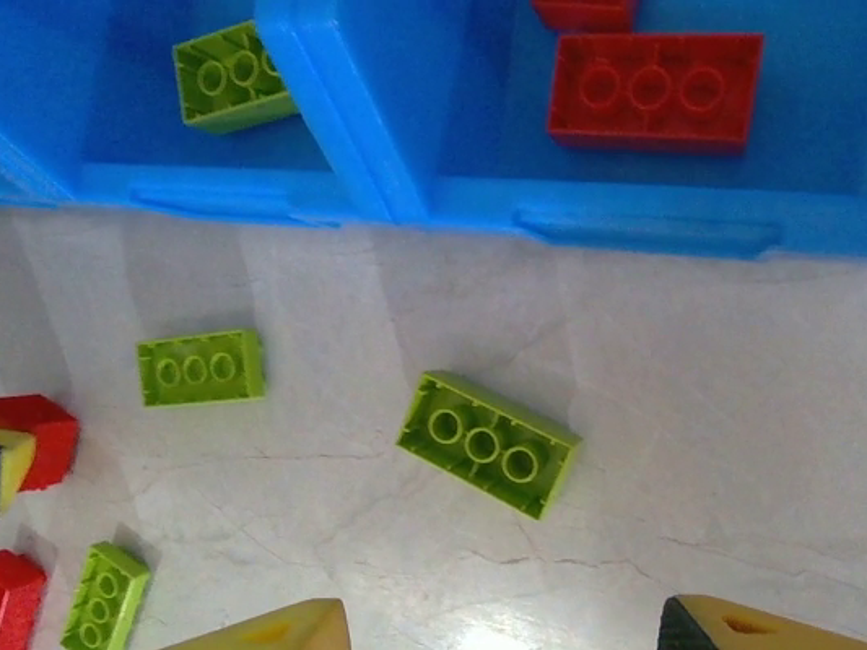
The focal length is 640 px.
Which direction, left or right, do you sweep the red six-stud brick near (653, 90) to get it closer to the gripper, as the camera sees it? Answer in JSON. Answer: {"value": "left"}
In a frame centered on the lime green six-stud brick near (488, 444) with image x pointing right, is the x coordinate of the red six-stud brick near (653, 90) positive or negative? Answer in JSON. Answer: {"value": "positive"}
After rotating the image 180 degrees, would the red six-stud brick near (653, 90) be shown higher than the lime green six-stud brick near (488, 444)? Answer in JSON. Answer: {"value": "no"}
